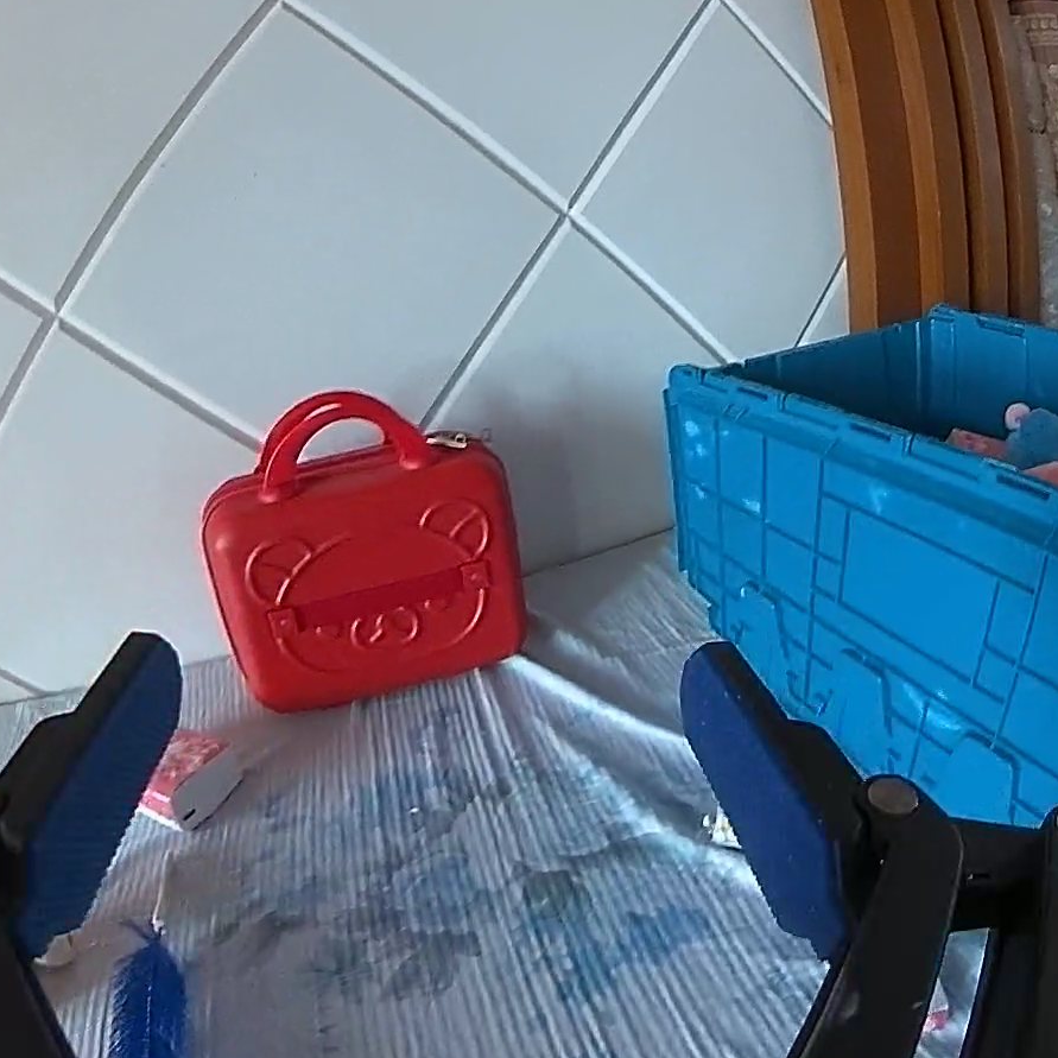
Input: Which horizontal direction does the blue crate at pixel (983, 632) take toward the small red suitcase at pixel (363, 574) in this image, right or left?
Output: left
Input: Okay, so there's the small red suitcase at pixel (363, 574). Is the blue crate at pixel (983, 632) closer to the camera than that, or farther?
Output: closer
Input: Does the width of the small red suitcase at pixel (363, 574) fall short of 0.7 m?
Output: yes
